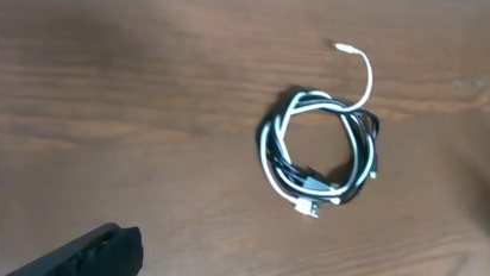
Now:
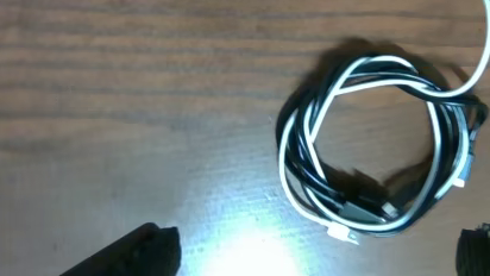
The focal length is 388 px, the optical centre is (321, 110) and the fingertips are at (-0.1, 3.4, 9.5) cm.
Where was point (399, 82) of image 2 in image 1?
[325, 106]
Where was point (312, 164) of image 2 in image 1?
[283, 154]
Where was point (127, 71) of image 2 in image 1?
[162, 96]
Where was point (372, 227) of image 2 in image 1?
[326, 193]
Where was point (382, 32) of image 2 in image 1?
[310, 83]
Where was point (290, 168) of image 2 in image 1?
[269, 157]
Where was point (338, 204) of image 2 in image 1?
[302, 179]
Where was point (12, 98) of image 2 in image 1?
[85, 107]
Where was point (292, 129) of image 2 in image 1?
[268, 133]
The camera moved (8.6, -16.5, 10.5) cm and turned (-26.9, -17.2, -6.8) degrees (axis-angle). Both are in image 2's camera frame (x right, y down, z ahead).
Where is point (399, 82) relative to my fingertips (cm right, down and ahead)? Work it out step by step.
Match in image 1: (325, 106)
Lens distortion: small
Without the rotation = (325, 106) rotated by (26.9, 17.2, 6.8) degrees = (469, -90)
Parallax in y = -90 - 82 = -172 px
Pixels from centre = -90 - 110 = -200 px
Depth = (focal length * move down - pixels from centre * move ahead) / parallax = (388 * (-16.5) - (-200) * 10.5) / (-172) = (-6402 - (-2100)) / (-172) = -4302 / (-172) = 25.0 cm
Right of the camera = (x - centre x) * depth / focal length = (399 - 321) * 25.0 / 388 = 5.0 cm
Down from the camera = (y - centre y) * depth / focal length = (82 - 110) * 25.0 / 388 = -1.8 cm
Offset = (right, down, depth) - fingertips = (5.0, -1.8, 25.0) - (-0.1, 3.4, 9.5) = (5.1, -5.2, 15.5) cm
Between the fingers? no
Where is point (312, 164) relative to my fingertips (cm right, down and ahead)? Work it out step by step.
Match in image 1: (283, 154)
Lens distortion: small
Without the rotation = (283, 154) rotated by (26.9, 17.2, 6.8) degrees = (410, -34)
Parallax in y = -34 - 164 = -198 px
Pixels from centre = -34 - 110 = -144 px
Depth = (focal length * move down - pixels from centre * move ahead) / parallax = (388 * (-16.5) - (-144) * 10.5) / (-198) = (-6402 - (-1512)) / (-198) = -4890 / (-198) = 24.7 cm
Right of the camera = (x - centre x) * depth / focal length = (312 - 321) * 24.7 / 388 = -0.6 cm
Down from the camera = (y - centre y) * depth / focal length = (164 - 110) * 24.7 / 388 = 3.4 cm
Offset = (right, down, depth) - fingertips = (-0.6, 3.4, 24.7) - (-0.1, 3.4, 9.5) = (-0.5, 0.0, 15.2) cm
Between the fingers? no
